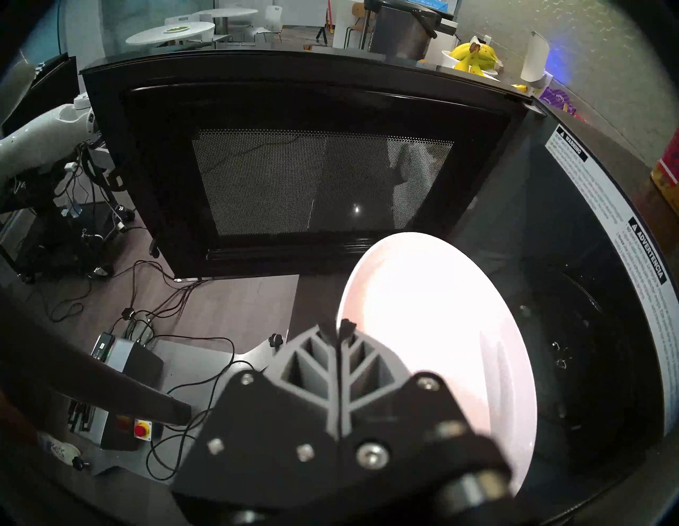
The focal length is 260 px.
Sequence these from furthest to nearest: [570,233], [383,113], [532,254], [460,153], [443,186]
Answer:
[532,254] → [570,233] → [443,186] → [460,153] → [383,113]

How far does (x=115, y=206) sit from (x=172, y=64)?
1641mm

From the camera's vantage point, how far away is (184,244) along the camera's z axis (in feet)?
1.039

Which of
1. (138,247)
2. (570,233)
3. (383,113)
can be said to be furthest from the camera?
(138,247)

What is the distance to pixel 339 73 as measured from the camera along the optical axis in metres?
0.192

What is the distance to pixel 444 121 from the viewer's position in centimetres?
24.5

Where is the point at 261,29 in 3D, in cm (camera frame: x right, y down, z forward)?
(-112.9, -344.3, 336.1)

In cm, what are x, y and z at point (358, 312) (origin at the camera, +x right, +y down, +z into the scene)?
(1.5, 3.7, 17.1)

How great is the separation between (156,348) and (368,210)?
1134 mm

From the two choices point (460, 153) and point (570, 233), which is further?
point (570, 233)

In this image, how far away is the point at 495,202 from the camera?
0.338m

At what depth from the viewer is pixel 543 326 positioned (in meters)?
0.356

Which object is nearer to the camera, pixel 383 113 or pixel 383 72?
pixel 383 72

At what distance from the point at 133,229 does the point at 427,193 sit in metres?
1.750

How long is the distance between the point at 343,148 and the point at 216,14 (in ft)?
13.296

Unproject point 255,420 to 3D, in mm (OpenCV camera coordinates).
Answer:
(-21, 42, 61)

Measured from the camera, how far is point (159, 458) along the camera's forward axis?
0.759 meters

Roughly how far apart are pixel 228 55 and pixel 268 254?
247 mm

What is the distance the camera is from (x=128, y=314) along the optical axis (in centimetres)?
100.4

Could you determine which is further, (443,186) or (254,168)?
(443,186)

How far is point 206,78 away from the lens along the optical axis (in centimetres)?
17.4

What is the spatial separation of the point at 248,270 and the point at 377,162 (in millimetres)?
236

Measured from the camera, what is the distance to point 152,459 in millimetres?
752
